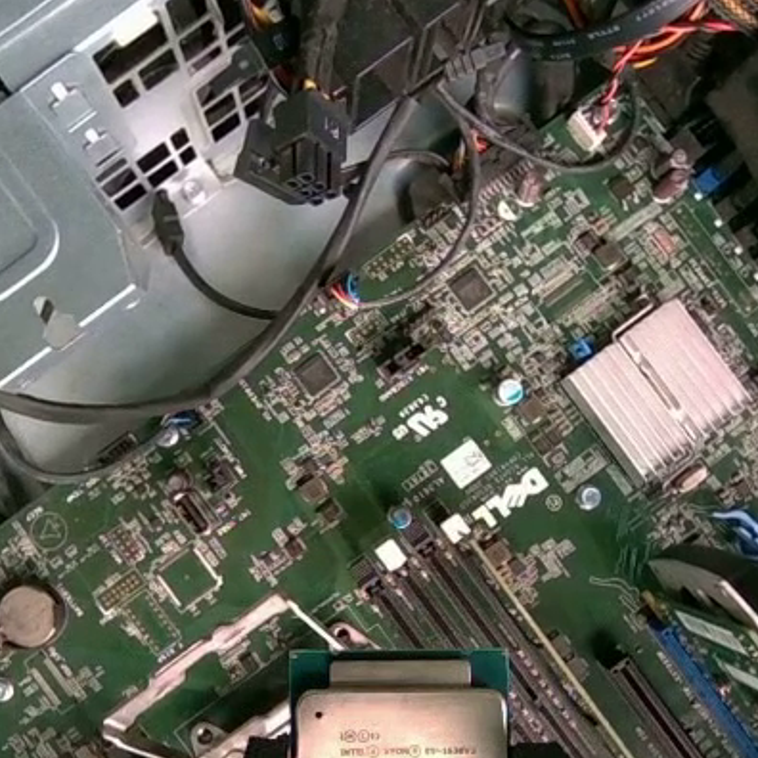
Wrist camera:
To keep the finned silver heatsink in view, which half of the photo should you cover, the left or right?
left

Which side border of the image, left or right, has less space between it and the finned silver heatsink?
right

